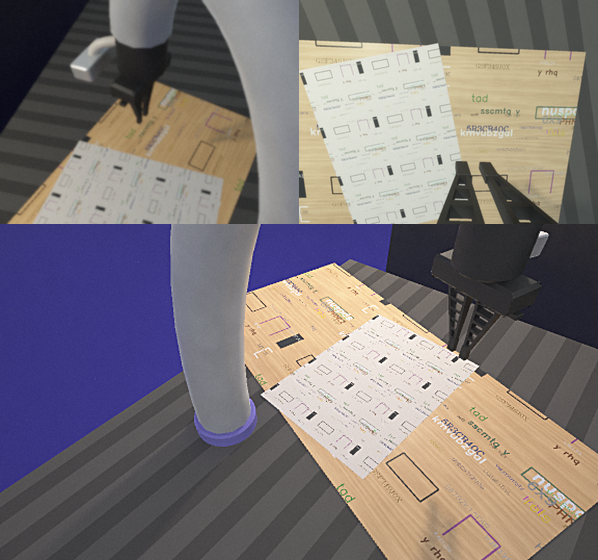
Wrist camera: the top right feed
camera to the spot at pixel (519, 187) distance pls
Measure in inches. 9.9 inches
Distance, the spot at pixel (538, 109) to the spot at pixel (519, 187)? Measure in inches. 5.8 inches
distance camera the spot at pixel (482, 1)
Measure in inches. 8.0 inches
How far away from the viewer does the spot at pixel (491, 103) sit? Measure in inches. 8.9 inches
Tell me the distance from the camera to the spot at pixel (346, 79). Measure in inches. 8.2 inches
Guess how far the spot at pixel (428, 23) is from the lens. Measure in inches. 8.1 inches
